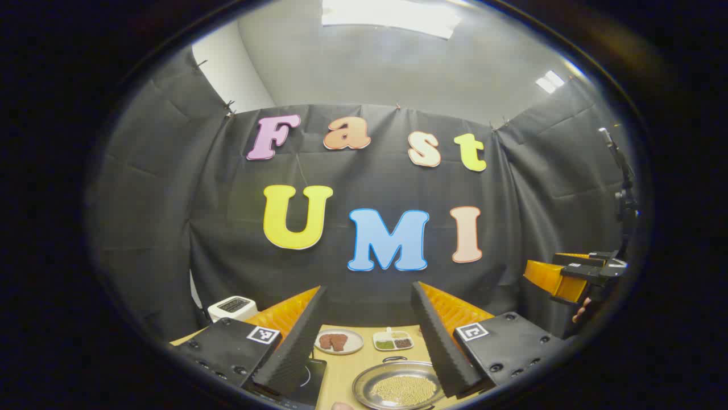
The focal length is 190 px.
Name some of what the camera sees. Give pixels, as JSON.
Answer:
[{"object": "cooktop", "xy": [310, 378]}]

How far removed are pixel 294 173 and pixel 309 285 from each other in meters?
0.620

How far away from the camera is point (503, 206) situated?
849 mm

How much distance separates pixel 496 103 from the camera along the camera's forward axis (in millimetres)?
1592

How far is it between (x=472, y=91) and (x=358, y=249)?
2.539 m

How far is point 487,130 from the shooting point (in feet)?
3.392

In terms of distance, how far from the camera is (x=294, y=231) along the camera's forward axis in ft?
2.599

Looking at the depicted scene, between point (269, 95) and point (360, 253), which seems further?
point (269, 95)

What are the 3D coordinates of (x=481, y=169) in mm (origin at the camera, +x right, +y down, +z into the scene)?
(722, -271, 930)

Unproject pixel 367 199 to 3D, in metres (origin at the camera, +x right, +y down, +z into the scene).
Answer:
(0.015, -0.051, 0.839)

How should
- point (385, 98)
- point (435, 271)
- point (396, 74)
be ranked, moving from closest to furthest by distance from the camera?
point (435, 271)
point (396, 74)
point (385, 98)

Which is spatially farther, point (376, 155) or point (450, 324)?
point (376, 155)

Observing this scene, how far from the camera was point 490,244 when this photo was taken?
2.639 feet

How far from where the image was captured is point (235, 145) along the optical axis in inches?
33.57

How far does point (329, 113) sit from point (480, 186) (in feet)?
3.417

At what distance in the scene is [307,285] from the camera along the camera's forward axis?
0.752 meters

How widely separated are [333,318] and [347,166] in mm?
865

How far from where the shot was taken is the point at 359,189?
0.847m
